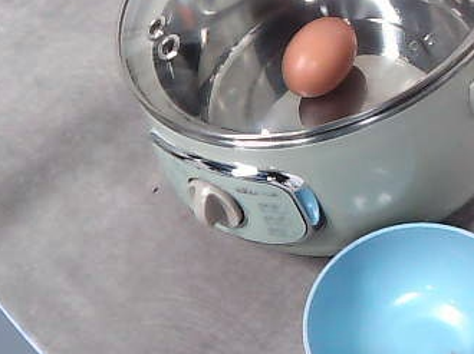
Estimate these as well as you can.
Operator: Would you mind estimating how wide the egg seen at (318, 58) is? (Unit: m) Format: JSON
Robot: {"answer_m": 0.054}
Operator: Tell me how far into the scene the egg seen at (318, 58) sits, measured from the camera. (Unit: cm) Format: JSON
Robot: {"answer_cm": 41.3}
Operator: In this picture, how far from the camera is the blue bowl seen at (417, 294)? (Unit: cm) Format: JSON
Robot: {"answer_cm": 39.4}
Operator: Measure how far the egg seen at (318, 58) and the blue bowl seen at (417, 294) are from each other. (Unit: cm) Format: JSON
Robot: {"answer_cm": 16.2}
